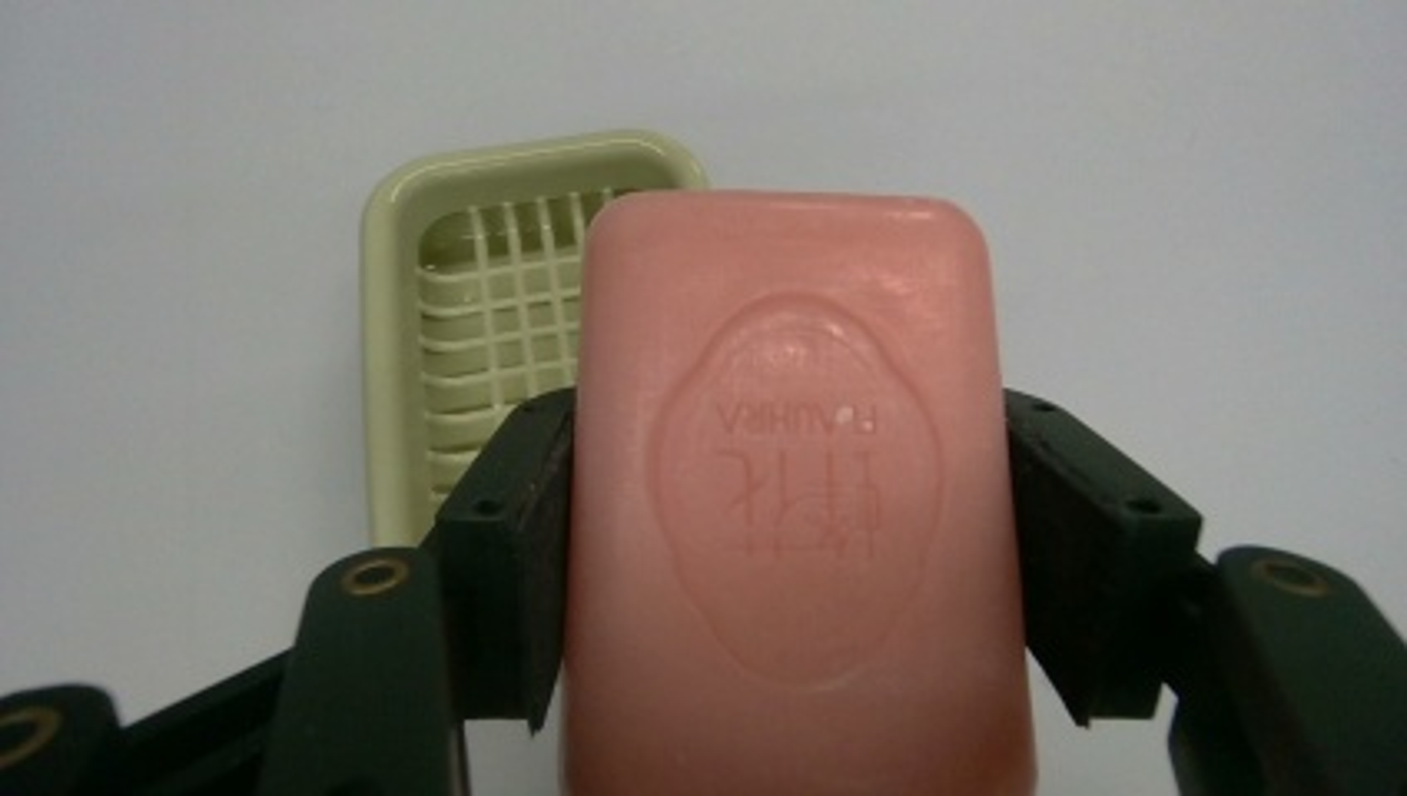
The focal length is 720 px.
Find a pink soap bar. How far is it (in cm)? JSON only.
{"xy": [798, 651], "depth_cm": 7.6}
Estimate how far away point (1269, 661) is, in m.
0.055
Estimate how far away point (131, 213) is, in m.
0.205
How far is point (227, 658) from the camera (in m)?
0.163
